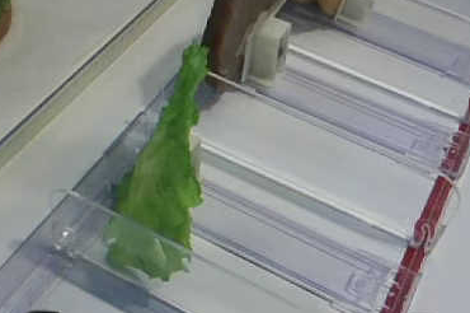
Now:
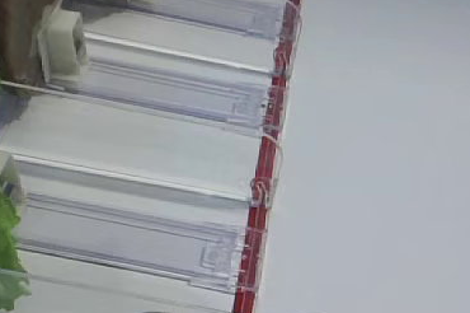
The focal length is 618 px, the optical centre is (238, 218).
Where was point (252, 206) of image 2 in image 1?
[410, 246]
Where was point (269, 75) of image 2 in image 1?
[458, 120]
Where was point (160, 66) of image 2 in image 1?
[350, 89]
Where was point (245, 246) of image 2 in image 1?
[395, 283]
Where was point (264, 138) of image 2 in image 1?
[439, 181]
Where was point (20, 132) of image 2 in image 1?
[209, 122]
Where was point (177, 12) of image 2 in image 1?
[379, 40]
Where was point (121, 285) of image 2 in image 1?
[266, 287]
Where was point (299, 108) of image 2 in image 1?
out of view
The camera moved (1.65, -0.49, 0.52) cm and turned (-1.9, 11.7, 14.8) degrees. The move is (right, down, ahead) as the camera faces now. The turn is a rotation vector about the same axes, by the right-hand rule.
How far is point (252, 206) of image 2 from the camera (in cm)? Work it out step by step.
Same point in image 1: (410, 246)
Lens distortion: small
Without the rotation = (410, 246) rotated by (1.9, -11.7, -14.8) degrees = (280, 198)
Shift in x = 280 - 252 = 28 px
Pixels from centre = 280 - 238 = 42 px
Depth = (focal length * move right - pixels from centre * move ahead) / shift = (618 * 1.65 - 42 * 0.52) / 28 = (1019.7 - 21.84) / 28 = 997.86 / 28 = 35.6 cm
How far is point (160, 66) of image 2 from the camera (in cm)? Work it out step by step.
Same point in image 1: (350, 89)
Lens distortion: small
Without the rotation = (350, 89) rotated by (1.9, -11.7, -14.8) degrees = (185, 61)
Shift in x = 185 - 160 = 25 px
Pixels from centre = 185 - 238 = -53 px
Depth = (focal length * move right - pixels from centre * move ahead) / shift = (618 * 1.65 - (-53) * 0.52) / 25 = (1019.7 - (-27.56)) / 25 = 1047.26 / 25 = 41.9 cm
